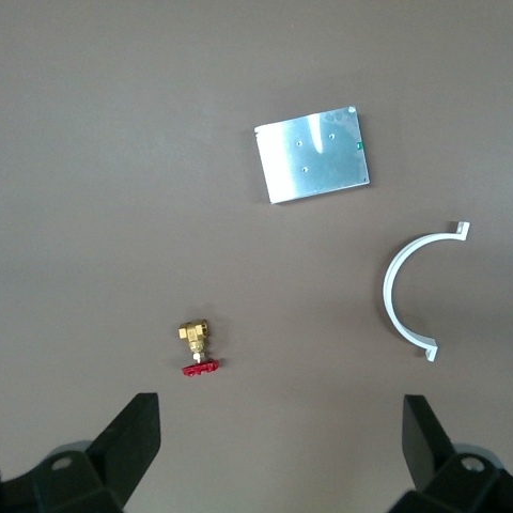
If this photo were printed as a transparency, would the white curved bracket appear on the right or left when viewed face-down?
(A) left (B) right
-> A
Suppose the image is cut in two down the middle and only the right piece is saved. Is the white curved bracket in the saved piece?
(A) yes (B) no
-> A
